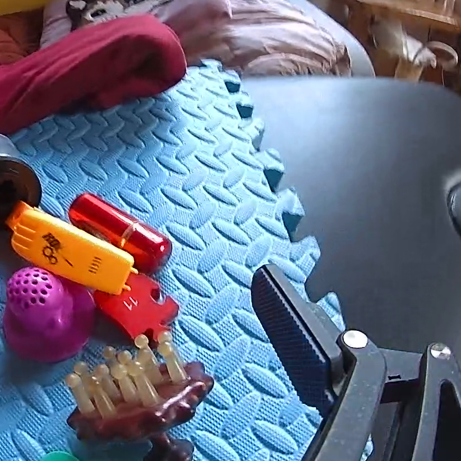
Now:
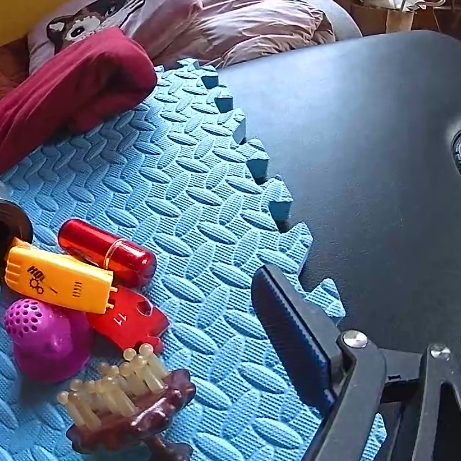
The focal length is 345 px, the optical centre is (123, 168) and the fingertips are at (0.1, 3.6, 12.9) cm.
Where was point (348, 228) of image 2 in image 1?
[348, 252]
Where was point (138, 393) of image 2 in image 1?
[157, 382]
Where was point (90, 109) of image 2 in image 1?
[115, 87]
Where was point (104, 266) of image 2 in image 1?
[120, 246]
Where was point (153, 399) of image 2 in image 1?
[175, 389]
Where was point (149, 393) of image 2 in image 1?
[170, 383]
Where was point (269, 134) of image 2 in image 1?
[286, 148]
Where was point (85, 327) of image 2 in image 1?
[89, 307]
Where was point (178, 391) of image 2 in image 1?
[202, 383]
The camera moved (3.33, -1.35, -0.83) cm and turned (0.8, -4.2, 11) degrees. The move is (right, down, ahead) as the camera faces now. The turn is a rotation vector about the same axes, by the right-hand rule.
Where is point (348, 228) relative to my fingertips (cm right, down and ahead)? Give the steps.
In image 1: (348, 252)
Lens distortion: too large to triangulate
Depth ~ 19.7 cm
Right of the camera ~ 15.4 cm
Down from the camera ~ 4.1 cm
From the fingertips = (right, down, depth) - fingertips = (15.4, 4.1, 19.7) - (0.1, 3.6, 12.9) = (15.3, 0.5, 6.8) cm
Between the fingers? no
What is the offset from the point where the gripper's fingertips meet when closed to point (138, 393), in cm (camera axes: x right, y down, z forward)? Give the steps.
In image 1: (157, 382)
Lens distortion: too large to triangulate
Depth ~ 12.4 cm
Right of the camera ~ 0.6 cm
Down from the camera ~ 9.6 cm
From the fingertips = (right, down, depth) - fingertips = (0.6, 9.6, 12.4) - (0.1, 3.6, 12.9) = (0.5, 6.0, -0.5) cm
Between the fingers? no
